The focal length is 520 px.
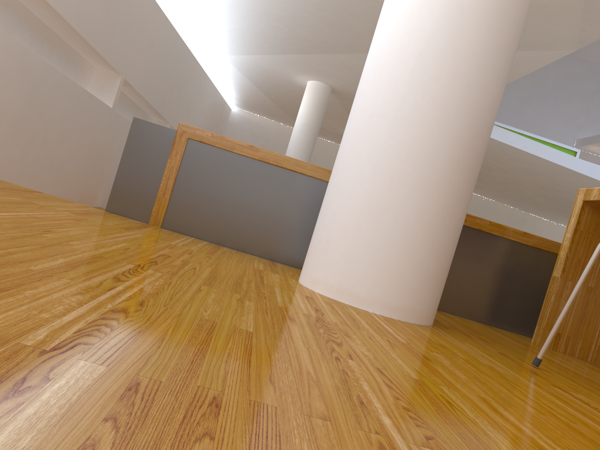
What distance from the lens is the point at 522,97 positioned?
13.4 m

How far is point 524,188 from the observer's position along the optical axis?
11.2m

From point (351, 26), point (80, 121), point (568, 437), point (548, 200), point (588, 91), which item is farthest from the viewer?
point (588, 91)

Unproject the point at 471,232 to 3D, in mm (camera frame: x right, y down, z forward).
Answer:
(698, 30, 2115)

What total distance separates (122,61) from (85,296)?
363 cm

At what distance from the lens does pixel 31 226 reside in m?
1.10

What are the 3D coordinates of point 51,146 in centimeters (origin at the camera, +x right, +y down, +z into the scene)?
(-149, -47, 313)

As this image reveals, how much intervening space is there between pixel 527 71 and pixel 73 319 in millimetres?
6627

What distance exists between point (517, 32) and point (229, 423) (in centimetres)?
145

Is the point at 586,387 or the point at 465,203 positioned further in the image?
the point at 465,203

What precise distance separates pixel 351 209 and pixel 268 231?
0.66 meters

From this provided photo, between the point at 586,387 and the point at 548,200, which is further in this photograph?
the point at 548,200

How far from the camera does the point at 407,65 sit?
4.68 feet

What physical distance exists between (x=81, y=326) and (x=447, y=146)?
43.7 inches

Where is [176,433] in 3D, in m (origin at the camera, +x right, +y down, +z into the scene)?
(-0.09, 0.15, 0.38)

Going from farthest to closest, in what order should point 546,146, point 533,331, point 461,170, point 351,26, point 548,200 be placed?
point 548,200 > point 546,146 > point 351,26 > point 533,331 > point 461,170

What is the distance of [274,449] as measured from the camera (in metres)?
0.40

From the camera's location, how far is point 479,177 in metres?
11.6

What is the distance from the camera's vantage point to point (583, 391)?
1.15 m

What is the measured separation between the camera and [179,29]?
5764mm

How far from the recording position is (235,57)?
8.49 meters

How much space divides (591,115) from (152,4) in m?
12.9

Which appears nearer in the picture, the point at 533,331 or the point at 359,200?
the point at 359,200
